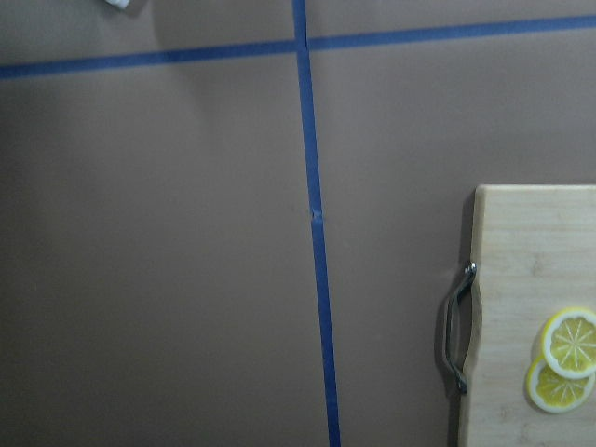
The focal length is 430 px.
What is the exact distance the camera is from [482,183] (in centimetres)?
35.3

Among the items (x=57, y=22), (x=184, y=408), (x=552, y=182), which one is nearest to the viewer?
(x=57, y=22)

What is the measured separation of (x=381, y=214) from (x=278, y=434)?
21.5 centimetres

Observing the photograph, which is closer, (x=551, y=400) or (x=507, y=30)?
(x=507, y=30)

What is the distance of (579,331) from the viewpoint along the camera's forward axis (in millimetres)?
353

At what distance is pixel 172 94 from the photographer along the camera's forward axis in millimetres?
336

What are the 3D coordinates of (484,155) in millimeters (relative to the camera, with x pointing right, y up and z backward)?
(151, 56, -350)

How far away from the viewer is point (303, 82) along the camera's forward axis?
33.8cm

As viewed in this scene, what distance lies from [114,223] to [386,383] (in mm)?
269

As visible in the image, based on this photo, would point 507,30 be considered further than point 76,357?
No

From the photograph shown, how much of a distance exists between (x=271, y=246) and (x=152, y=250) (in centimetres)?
9.8

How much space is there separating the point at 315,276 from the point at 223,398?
0.443 feet

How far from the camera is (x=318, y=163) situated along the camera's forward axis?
34.8 centimetres

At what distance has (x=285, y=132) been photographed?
0.343 metres

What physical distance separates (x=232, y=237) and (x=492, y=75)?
0.799ft

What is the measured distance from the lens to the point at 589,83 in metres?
0.342

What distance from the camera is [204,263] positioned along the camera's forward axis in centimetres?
35.8

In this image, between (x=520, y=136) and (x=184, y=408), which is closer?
(x=520, y=136)

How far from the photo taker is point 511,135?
34.8cm

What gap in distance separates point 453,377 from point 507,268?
0.109 m

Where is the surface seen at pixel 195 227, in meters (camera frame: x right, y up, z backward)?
(-0.084, -0.002, -0.353)

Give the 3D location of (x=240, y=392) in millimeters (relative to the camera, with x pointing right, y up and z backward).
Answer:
(-50, -146, -377)

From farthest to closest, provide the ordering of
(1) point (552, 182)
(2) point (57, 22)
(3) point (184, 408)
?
1. (3) point (184, 408)
2. (1) point (552, 182)
3. (2) point (57, 22)
